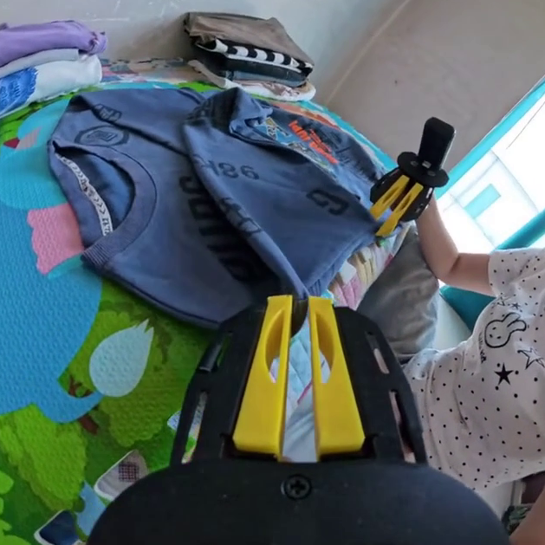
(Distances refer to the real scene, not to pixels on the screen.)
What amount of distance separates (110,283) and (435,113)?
211.5cm

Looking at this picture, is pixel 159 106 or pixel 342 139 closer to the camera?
pixel 159 106

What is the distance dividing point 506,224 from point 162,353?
242.1 cm

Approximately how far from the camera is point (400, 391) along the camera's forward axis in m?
0.066

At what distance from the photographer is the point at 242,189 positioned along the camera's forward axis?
34.5 centimetres

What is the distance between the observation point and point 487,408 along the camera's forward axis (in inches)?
9.50

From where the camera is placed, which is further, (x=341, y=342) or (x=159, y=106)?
(x=159, y=106)

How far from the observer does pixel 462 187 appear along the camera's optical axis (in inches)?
61.00

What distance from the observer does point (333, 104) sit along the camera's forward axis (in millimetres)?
1754

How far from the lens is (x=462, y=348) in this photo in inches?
14.91

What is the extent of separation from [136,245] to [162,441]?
0.179 metres

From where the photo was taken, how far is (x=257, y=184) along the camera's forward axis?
0.364 m

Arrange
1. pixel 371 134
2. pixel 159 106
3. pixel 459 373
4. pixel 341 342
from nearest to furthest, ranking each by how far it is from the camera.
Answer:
pixel 341 342 → pixel 459 373 → pixel 159 106 → pixel 371 134

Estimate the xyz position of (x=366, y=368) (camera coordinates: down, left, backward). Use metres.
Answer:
(0.033, -0.032, -0.075)

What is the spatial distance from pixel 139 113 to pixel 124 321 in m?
0.402

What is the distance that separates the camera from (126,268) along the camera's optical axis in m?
0.207

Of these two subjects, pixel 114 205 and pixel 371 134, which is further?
pixel 371 134

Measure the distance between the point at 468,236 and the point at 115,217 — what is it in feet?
7.906

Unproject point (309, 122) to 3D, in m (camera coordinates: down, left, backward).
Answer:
(-0.419, -0.092, -0.607)

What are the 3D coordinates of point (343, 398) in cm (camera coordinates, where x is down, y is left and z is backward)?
(3.9, -2.1, -6.7)

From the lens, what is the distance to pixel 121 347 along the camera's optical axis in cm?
17.8

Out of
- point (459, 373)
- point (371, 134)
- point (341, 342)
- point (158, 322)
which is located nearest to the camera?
point (341, 342)
